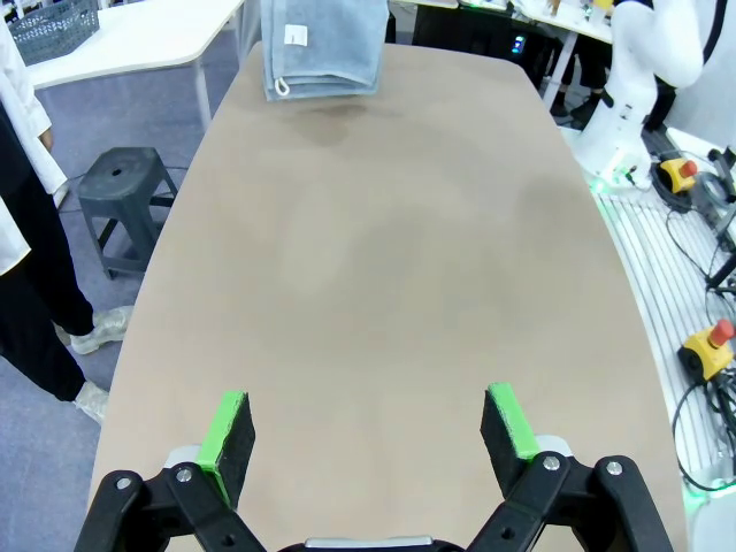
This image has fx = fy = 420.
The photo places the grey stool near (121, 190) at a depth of 1139 mm.
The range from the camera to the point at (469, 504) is 321 mm.
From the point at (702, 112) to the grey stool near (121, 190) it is 3009 mm.
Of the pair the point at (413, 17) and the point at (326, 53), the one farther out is the point at (413, 17).
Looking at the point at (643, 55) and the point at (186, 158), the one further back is the point at (186, 158).
